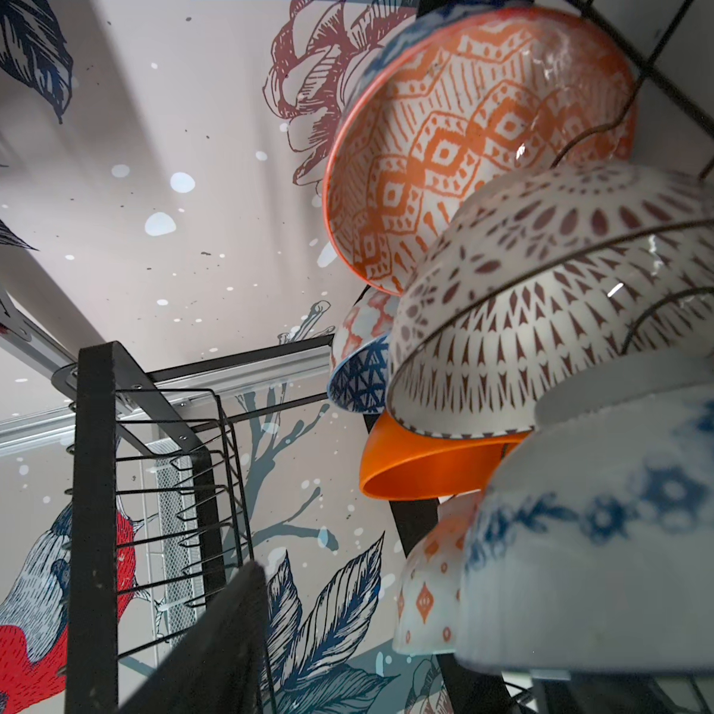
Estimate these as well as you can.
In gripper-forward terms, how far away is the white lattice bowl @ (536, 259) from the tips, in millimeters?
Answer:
18
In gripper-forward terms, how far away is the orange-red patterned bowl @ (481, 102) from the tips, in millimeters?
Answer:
141
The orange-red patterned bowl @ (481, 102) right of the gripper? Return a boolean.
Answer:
true
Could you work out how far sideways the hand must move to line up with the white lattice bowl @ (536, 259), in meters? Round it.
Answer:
0.03 right
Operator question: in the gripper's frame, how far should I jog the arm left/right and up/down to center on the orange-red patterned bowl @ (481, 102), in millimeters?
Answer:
41 right, 100 up
